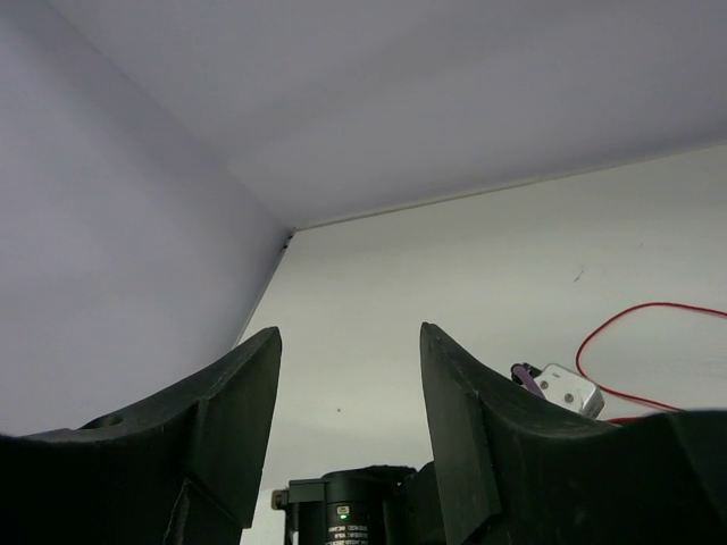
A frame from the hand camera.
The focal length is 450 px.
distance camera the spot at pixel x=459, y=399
0.085 metres
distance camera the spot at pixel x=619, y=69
0.537 metres
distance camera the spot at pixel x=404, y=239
0.805 metres
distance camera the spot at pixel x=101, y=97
0.808 metres
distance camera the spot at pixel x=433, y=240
0.757 metres
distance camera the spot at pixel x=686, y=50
0.495 metres
